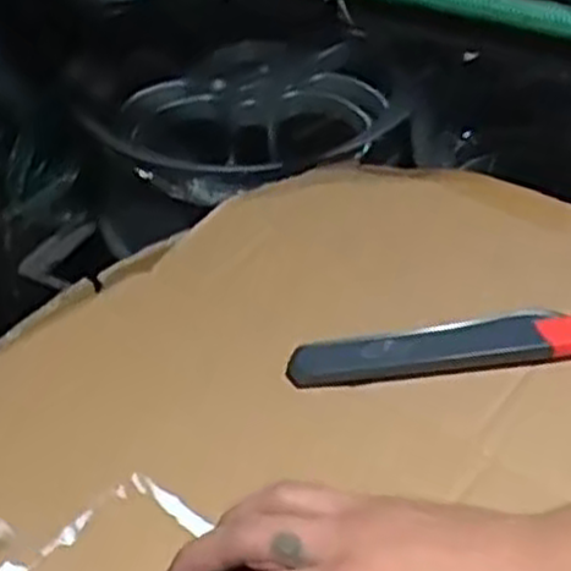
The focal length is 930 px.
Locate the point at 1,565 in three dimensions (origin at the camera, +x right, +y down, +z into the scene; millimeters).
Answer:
(-125, 124, 424)

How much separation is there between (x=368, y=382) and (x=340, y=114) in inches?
28.74

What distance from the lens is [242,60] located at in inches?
51.74

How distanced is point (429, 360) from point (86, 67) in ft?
3.160

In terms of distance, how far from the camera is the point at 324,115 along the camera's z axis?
1.180 meters

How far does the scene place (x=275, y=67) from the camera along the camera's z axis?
1302 mm

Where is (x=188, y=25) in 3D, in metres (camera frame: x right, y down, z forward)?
(-0.130, -0.356, 1.291)

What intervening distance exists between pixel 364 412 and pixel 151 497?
11.6cm

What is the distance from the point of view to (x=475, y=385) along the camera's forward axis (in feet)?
1.608

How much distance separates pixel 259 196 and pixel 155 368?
0.480ft

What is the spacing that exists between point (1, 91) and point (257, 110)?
1.638 ft

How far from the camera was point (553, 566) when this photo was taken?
0.351m

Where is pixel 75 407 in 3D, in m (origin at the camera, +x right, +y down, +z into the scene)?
(-0.110, 0.064, 0.502)

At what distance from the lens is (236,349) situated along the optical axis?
1.698 ft

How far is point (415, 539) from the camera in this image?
364mm

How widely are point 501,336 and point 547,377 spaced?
1.43 inches

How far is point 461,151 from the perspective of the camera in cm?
106.9

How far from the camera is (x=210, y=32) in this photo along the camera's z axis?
1.290 m
